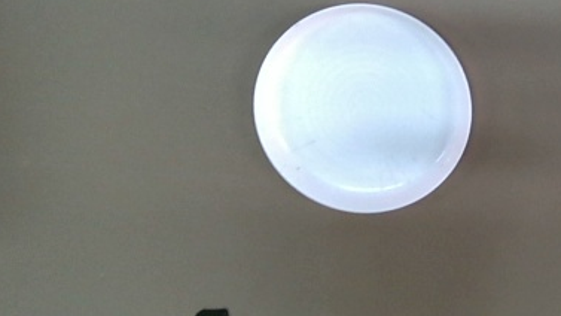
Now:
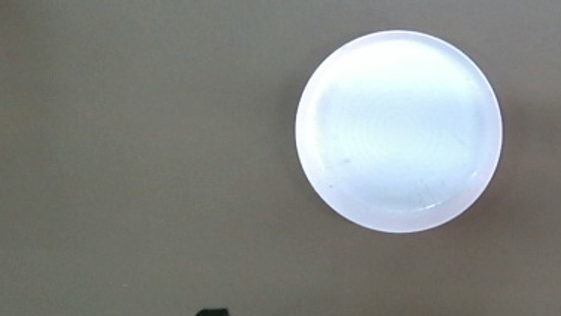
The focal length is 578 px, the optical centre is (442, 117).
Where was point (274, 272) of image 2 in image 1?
[249, 255]
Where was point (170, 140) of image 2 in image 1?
[127, 130]
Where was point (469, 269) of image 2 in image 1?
[447, 243]
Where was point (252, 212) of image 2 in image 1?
[220, 197]
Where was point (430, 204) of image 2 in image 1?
[402, 182]
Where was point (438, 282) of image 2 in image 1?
[416, 258]
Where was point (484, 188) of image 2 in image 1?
[456, 163]
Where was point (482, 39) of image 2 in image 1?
[446, 7]
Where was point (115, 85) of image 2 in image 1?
[63, 76]
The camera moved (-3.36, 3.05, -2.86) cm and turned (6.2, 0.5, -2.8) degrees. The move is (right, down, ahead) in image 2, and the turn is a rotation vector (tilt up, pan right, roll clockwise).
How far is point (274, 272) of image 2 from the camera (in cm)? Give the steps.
In image 1: (249, 255)
Lens distortion: small
Corrected for the turn = (249, 255) rotated by (-6.2, -0.5, 2.8) degrees = (229, 313)
Disparity in x = 229 - 274 = -45 px
Pixels from centre = 229 - 442 = -213 px
Depth = (focal length * move right - pixels from centre * move ahead) / disparity = (578 * (-3.36) - (-213) * (-2.86)) / (-45) = (-1942.08 - 609.18) / (-45) = -2551.26 / (-45) = 56.7 cm
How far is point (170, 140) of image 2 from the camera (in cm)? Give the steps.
In image 1: (127, 130)
Lens distortion: small
Corrected for the turn = (127, 130) rotated by (-6.2, -0.5, 2.8) degrees = (116, 177)
Disparity in x = 116 - 170 = -54 px
Pixels from centre = 116 - 442 = -326 px
Depth = (focal length * move right - pixels from centre * move ahead) / disparity = (578 * (-3.36) - (-326) * (-2.86)) / (-54) = (-1942.08 - 932.36) / (-54) = -2874.44 / (-54) = 53.2 cm
